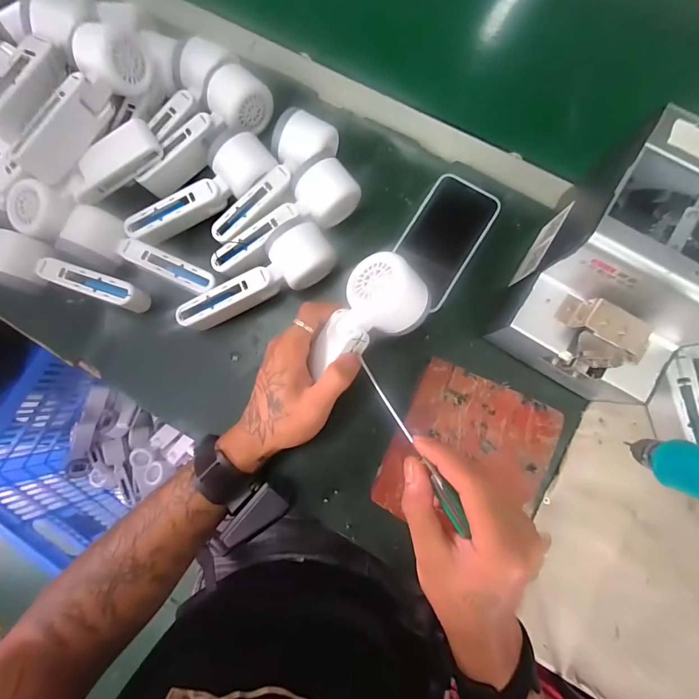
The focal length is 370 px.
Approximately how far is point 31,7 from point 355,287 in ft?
1.357

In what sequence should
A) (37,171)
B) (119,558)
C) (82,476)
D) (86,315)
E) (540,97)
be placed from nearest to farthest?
(119,558) < (37,171) < (86,315) < (540,97) < (82,476)

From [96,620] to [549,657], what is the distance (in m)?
0.387

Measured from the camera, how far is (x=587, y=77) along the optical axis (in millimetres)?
421

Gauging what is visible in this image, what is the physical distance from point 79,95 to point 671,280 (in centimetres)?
50.9

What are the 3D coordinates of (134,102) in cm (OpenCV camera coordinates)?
(-23.4, -27.0, 38.5)

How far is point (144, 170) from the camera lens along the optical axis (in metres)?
0.374

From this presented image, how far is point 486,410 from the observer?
1.122ft

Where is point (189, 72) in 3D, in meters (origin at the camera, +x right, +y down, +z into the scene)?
(-0.172, -0.298, 0.379)

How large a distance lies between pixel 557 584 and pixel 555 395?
17.3cm

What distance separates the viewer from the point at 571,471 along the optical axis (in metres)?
0.370

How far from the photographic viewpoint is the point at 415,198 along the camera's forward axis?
406mm

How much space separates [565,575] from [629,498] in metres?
0.096

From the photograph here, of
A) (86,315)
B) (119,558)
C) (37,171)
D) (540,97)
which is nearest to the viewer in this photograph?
(119,558)

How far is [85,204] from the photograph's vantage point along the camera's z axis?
36.7 cm

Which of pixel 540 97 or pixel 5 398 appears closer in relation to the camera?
pixel 540 97

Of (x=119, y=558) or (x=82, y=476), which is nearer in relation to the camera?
(x=119, y=558)

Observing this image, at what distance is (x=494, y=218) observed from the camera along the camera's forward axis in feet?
1.295

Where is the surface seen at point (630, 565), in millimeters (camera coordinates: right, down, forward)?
(262, 201, 363)

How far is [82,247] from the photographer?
36.2 centimetres

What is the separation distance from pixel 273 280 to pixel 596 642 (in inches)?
17.71

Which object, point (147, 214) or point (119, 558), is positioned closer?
point (119, 558)

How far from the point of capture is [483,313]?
0.393m
